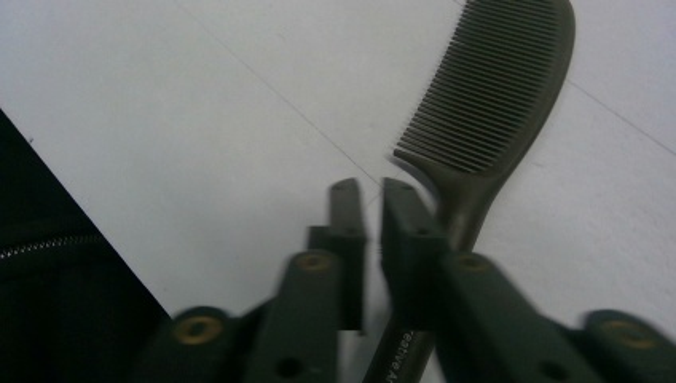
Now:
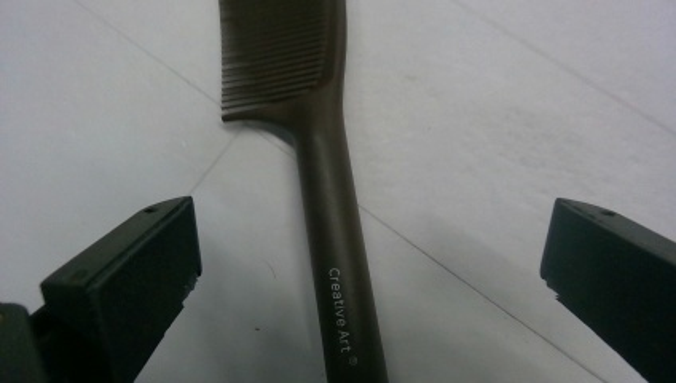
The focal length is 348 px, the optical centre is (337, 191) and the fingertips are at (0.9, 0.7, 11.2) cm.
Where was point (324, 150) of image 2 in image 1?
[460, 229]
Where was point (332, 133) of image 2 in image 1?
[472, 219]
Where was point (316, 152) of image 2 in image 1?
[453, 228]
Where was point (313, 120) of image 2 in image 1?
[463, 200]
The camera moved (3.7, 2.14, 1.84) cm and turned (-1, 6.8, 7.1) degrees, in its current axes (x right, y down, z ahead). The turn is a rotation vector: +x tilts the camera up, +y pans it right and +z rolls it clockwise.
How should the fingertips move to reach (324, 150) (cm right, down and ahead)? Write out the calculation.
Same point in image 1: (460, 229)
Lens distortion: small
With the camera's turn undone = (460, 229) rotated by (1, -6.8, -7.1) degrees = (418, 209)
Disparity in x = 418 − 324 = 94 px
Pixels from centre = 418 − 337 = 81 px
Depth = (focal length × move right − pixels from centre × move ahead) / disparity = (348 × 3.7 − 81 × 1.84) / 94 = (1287.6 − 149.04) / 94 = 1138.56 / 94 = 12.1 cm
Right of the camera = (x − centre x) × depth / focal length = (324 − 337) × 12.1 / 348 = -0.5 cm
Down from the camera = (y − centre y) × depth / focal length = (150 − 191) × 12.1 / 348 = -1.4 cm
From the fingertips = (right, down, depth) − fingertips = (-0.5, -1.4, 12.1) − (0.9, 0.7, 11.2) = (-1.4, -2.1, 0.9) cm
Is that point where the fingertips would close? maybe
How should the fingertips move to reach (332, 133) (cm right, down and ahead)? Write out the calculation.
Same point in image 1: (472, 219)
Lens distortion: small
With the camera's turn undone = (472, 219) rotated by (1, -6.8, -7.1) degrees = (428, 198)
Disparity in x = 428 − 332 = 96 px
Pixels from centre = 428 − 337 = 91 px
Depth = (focal length × move right − pixels from centre × move ahead) / disparity = (348 × 3.7 − 91 × 1.84) / 96 = (1287.6 − 167.44) / 96 = 1120.16 / 96 = 11.7 cm
Right of the camera = (x − centre x) × depth / focal length = (332 − 337) × 11.7 / 348 = -0.2 cm
Down from the camera = (y − centre y) × depth / focal length = (133 − 191) × 11.7 / 348 = -1.9 cm
From the fingertips = (right, down, depth) − fingertips = (-0.2, -1.9, 11.7) − (0.9, 0.7, 11.2) = (-1.1, -2.6, 0.5) cm
Is that point where the fingertips would close? no
